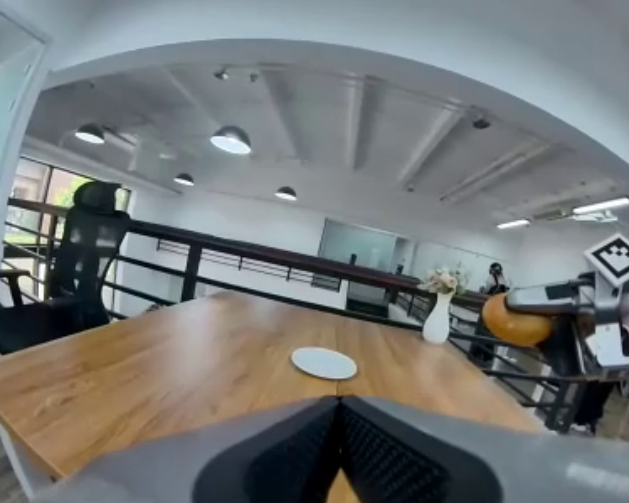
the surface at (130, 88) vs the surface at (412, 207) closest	the surface at (130, 88)
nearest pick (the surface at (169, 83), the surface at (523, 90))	the surface at (523, 90)
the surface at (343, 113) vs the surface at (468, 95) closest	the surface at (468, 95)
